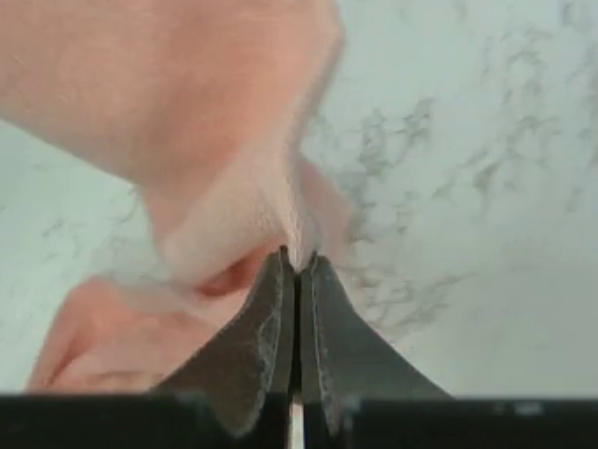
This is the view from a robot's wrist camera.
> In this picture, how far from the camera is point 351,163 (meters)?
0.616m
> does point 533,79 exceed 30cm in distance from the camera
Yes
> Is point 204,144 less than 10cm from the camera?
No
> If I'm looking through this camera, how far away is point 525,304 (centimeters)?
52.6cm
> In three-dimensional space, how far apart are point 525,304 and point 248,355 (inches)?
18.5in
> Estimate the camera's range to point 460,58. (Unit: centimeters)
62.7cm
